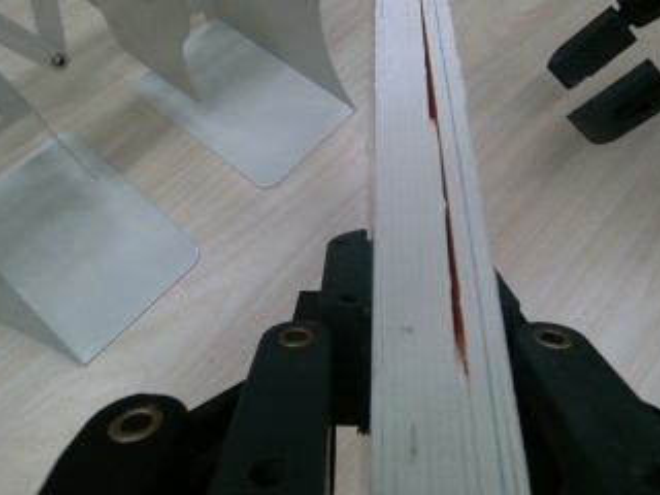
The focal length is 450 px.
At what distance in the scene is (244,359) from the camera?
238 millimetres

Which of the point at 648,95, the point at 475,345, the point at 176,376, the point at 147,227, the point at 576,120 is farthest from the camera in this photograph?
the point at 147,227

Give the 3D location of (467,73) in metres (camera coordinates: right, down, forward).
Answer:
(0.097, -0.123, 0.308)

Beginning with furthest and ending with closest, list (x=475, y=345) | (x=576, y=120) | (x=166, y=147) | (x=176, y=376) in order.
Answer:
(x=166, y=147) > (x=176, y=376) > (x=576, y=120) > (x=475, y=345)

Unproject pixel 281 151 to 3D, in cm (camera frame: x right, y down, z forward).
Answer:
(-3.0, -6.1, 28.9)

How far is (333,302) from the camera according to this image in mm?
84

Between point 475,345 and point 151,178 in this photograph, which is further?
point 151,178

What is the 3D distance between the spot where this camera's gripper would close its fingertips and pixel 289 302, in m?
0.144

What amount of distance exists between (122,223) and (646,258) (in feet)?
1.011

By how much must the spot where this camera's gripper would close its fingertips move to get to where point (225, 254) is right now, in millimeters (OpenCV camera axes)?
(-77, -3, 150)

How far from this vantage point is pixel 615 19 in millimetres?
218

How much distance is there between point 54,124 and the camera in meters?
0.309

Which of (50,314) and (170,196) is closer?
(50,314)

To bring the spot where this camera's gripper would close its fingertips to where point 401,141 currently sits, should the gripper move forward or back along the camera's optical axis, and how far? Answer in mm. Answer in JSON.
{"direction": "back", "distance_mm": 17}

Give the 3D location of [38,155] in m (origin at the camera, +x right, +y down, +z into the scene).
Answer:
(-0.184, -0.058, 0.297)

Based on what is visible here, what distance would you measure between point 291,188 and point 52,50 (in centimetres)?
16.0

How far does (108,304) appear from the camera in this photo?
0.833 ft

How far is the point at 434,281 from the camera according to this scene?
75 mm

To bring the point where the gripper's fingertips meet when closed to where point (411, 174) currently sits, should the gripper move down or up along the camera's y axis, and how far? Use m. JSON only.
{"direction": "up", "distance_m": 0.022}

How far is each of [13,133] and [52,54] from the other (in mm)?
68

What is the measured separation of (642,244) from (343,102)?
20.6 cm

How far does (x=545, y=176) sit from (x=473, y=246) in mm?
226

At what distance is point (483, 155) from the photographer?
0.280 metres

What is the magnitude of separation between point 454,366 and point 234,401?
0.037 metres

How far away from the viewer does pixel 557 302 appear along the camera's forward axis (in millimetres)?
239

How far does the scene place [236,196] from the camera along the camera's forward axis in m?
0.278

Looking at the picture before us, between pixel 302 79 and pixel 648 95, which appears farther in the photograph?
pixel 302 79
